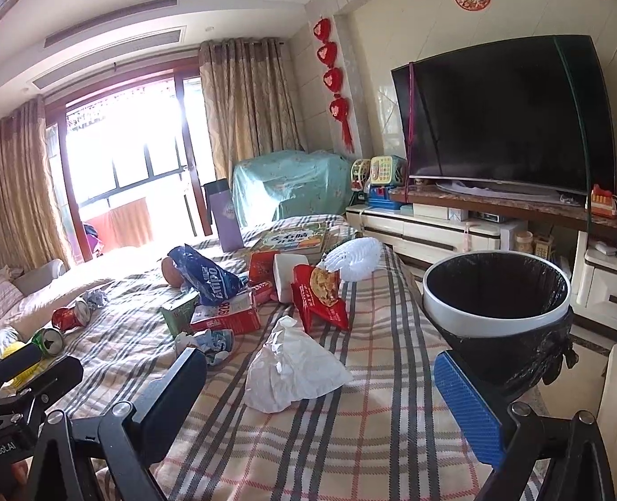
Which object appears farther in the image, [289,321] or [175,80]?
[175,80]

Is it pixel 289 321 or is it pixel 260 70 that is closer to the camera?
pixel 289 321

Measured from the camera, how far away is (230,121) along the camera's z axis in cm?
238.6

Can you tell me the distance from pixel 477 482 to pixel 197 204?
9.391 ft

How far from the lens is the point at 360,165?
186.4cm

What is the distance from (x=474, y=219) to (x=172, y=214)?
3.771 meters

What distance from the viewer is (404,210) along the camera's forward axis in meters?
1.556

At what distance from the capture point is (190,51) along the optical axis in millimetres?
2067

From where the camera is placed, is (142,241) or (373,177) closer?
(373,177)

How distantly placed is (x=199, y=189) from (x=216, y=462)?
2737mm

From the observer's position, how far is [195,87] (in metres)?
2.330

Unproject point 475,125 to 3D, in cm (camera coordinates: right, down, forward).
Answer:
(81.5, -64.2, 108.4)

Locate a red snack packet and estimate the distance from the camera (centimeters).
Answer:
(319,297), 31.3 centimeters

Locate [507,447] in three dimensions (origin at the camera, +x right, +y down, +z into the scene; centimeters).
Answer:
(5.0, 4.8, 4.2)

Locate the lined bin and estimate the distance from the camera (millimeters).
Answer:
(498, 297), 353 millimeters

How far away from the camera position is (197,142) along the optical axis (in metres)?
2.448

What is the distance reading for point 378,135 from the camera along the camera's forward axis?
6.443 ft

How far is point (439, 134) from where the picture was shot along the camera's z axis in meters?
1.310

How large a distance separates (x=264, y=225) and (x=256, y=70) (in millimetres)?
2399
